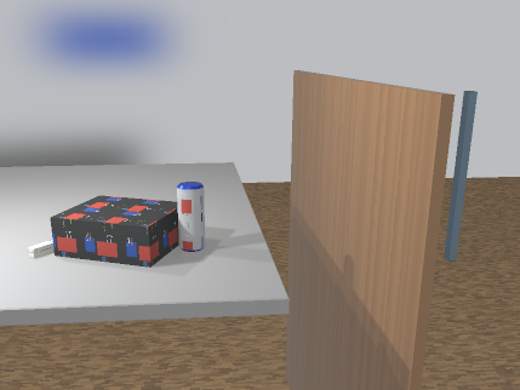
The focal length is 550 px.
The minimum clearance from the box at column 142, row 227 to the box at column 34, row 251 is 12 millimeters.
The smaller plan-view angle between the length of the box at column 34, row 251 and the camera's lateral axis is 56 deg.
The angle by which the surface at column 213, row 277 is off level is 0 deg.
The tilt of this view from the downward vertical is 76 deg.
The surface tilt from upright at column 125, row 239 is 0 deg.
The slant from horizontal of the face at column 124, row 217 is 0 deg.
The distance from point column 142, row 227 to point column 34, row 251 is 236 millimeters.
